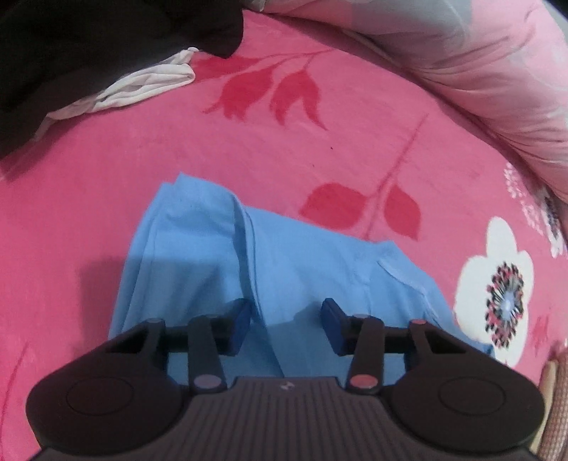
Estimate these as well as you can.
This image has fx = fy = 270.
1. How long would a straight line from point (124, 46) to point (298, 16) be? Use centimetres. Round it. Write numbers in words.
twenty-one centimetres
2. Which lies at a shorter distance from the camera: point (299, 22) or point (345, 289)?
point (345, 289)
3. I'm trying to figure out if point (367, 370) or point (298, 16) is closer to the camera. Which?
point (367, 370)
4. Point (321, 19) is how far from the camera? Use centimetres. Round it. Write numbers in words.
twenty-four centimetres
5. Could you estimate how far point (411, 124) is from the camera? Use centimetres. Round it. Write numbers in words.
twenty-five centimetres
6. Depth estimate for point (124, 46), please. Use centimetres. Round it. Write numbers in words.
thirteen centimetres
